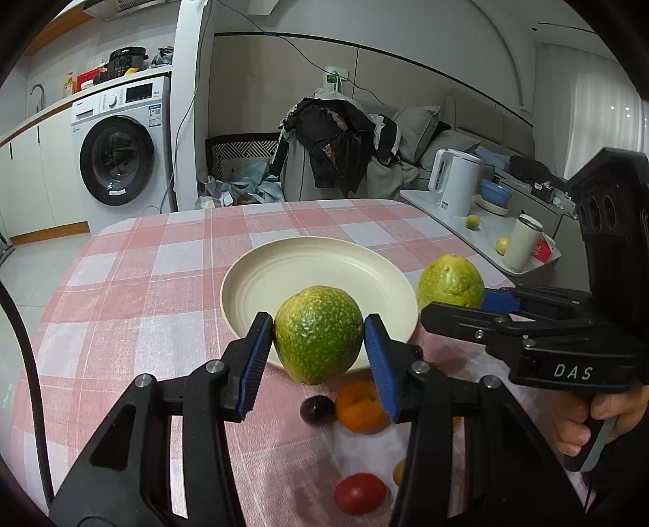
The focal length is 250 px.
Weighing the pink checked cloth at (142, 283) against the rough dark-green fruit at (318, 334) for camera distance, the nearer is the rough dark-green fruit.
A straight line from the dark plum at (316, 409) to the pink checked cloth at (142, 283) would be twenty-six centimetres long.
The distance between the camera and the blue bowl at (495, 192) comes out to ninety centimetres.
The depth gap between the washing machine at (121, 150) and the farther pixel (215, 62) is twenty-two centimetres.
The distance between the camera and the cream plate at (284, 279) comes out to twenty-nine centimetres.
A string stretched from the cup at (521, 243) to pixel (339, 133) would measure eighty-two centimetres.
Comparing the dark plum at (316, 409) and pixel (339, 133), the smaller distance from the camera belongs to the dark plum at (316, 409).
